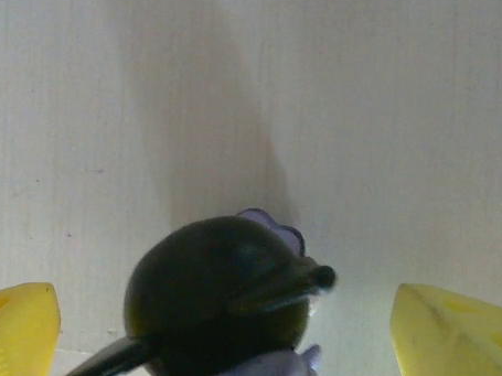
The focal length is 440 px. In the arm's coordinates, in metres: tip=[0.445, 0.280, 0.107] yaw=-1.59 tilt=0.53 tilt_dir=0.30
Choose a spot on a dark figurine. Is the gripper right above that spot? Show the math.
Dark figurine: pixel (212, 300)
Going straight down, the gripper lands at: (225, 305)
Error right in the picture: about 0.001 m
Error up in the picture: about 0.007 m
Picture right, in the arm's axes = (cos(yaw), sin(yaw)) = (cos(-1.59), sin(-1.59)) = (-0.019, -1.000)
Picture up, in the arm's axes = (-sin(yaw), cos(yaw)) = (1.000, -0.019)
Move = error right * picture right + error up * picture up = 0.001 * (-0.019, -1.000) + 0.007 * (1.000, -0.019) = (0.007, -0.001) m
Goal = tip + move = (0.445, 0.280) + (0.007, -0.001) = (0.452, 0.279) m
Length of the move = sqrt(0.007^2 + (-0.001)^2) = 0.007 m
Lined up (within 0.02 m)? 0.007 < 0.02, so yes
